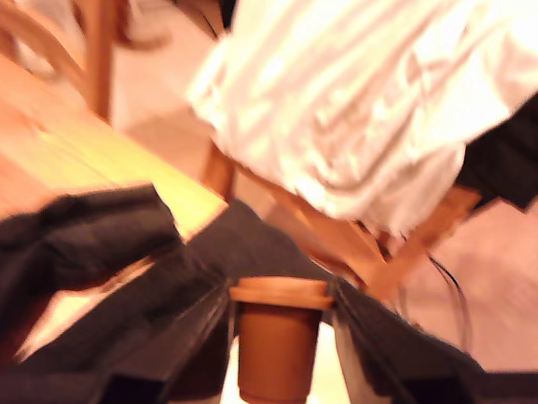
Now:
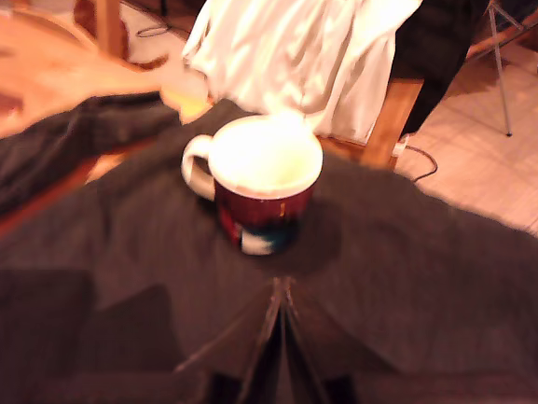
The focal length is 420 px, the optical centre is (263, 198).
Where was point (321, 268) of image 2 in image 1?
out of view
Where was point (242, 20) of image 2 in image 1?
[266, 72]
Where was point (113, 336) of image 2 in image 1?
out of view
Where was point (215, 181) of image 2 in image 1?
out of view
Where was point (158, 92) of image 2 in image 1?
[151, 186]
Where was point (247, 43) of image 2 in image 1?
[268, 99]
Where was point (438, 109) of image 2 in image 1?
hidden
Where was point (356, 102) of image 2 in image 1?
[401, 203]
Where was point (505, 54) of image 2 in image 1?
hidden
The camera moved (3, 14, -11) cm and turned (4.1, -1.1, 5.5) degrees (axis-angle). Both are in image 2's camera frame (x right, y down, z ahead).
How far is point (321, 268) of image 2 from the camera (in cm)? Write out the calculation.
Match in image 1: out of view, so can't triangulate
Depth by eye ~ 32.8 cm
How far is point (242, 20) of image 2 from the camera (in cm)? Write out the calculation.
Match in image 1: (266, 72)
Lens distortion: small
With the camera's turn undone = (266, 72) rotated by (-4.1, 1.1, -5.5) degrees = (263, 104)
Parallax in y = 104 - 20 = 84 px
Pixels from centre = 104 - 198 = -94 px
Depth = (focal length * move down - pixels from centre * move ahead) / parallax = (420 * 14 - (-94) * (-11)) / 84 = (5880 - 1034) / 84 = 4846 / 84 = 57.7 cm
